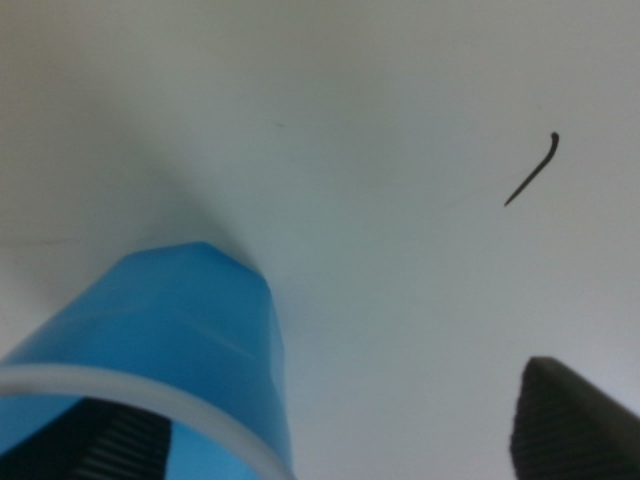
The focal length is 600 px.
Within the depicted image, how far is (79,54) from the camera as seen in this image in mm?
134

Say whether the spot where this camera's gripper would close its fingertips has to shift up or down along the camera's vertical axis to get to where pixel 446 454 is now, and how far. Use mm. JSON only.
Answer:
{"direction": "down", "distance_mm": 28}

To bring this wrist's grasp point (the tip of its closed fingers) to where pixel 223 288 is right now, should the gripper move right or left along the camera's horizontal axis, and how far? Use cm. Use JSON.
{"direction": "left", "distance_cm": 2.6}

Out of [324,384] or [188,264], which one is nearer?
[188,264]

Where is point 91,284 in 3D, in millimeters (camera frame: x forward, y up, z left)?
(150, -11, 58)

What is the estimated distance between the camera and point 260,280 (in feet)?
0.500

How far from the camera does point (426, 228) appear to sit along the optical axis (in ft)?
0.491

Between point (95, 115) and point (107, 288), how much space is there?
40mm

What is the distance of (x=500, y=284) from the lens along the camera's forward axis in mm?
155

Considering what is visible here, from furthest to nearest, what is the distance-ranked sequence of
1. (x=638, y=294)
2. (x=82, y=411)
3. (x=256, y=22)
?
(x=638, y=294) → (x=256, y=22) → (x=82, y=411)

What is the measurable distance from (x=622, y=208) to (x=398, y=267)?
55 mm

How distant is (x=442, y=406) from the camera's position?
0.546ft

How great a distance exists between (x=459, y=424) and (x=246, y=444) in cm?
7.1

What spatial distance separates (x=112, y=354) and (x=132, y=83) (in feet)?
0.203

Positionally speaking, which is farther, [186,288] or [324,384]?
[324,384]

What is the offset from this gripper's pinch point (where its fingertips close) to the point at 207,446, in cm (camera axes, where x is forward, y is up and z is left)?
(2.5, -1.7, 3.1)

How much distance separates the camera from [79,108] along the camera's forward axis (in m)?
0.138

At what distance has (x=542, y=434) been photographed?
0.106 metres

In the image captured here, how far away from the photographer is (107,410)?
0.301ft

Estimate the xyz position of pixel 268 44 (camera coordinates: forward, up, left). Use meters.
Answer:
(0.135, 0.044, 0.011)

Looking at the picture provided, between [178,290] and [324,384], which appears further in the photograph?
[324,384]

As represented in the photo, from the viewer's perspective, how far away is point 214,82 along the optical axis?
0.449 ft

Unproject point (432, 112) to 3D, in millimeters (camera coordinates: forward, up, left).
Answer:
(141, 29, -26)

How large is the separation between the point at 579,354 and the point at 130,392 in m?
0.118

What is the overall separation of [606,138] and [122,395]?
0.119 meters

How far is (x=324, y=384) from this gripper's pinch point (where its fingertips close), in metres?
0.046

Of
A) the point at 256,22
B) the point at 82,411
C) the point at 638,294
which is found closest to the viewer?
the point at 82,411
